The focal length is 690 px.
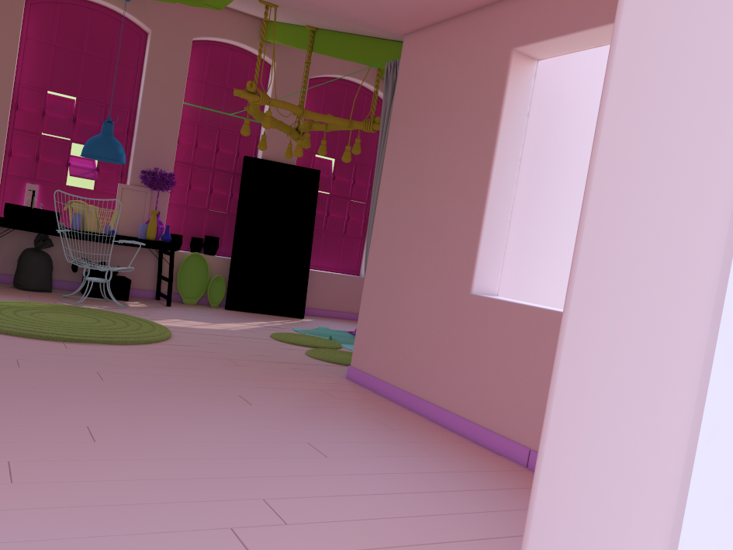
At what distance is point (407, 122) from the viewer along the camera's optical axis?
558 centimetres

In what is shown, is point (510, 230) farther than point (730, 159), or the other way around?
point (510, 230)

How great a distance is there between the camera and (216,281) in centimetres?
968

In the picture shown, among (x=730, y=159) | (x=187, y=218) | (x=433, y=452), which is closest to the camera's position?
(x=730, y=159)

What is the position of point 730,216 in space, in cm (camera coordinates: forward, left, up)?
(81, -42, 7)

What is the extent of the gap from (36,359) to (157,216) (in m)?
4.55

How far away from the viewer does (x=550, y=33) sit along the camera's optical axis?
4.30m

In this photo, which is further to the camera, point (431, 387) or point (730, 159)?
point (431, 387)

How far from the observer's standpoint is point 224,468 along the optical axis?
312 centimetres

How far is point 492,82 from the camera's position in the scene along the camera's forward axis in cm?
472

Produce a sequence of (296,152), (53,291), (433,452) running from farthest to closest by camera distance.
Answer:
1. (53,291)
2. (296,152)
3. (433,452)

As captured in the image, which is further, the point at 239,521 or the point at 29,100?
the point at 29,100

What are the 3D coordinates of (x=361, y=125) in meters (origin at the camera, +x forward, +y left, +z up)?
(7.28, 0.06, 1.58)

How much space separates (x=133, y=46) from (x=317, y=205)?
3439mm

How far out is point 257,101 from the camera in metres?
6.68

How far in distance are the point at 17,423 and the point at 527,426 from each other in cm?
274

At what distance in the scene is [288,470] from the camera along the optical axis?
3.25 meters

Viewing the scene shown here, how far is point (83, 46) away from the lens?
8861 mm

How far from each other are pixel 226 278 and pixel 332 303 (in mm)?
1782

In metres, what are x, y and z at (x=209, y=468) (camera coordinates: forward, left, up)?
(3.09, 0.71, -0.88)

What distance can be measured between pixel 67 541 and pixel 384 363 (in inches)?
134

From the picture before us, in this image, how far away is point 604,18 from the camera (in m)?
3.94

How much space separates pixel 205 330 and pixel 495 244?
373cm
